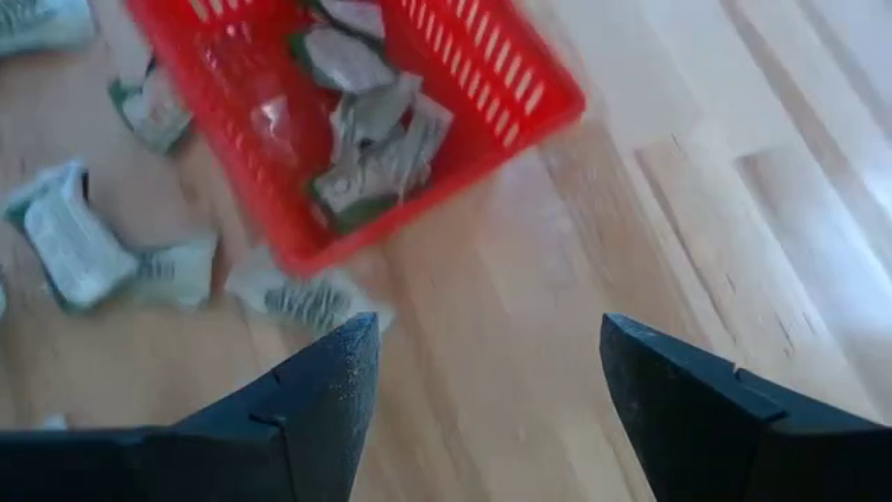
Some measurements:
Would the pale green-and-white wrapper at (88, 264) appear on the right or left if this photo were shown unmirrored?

Left

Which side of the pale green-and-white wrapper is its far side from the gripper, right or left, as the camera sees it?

Left

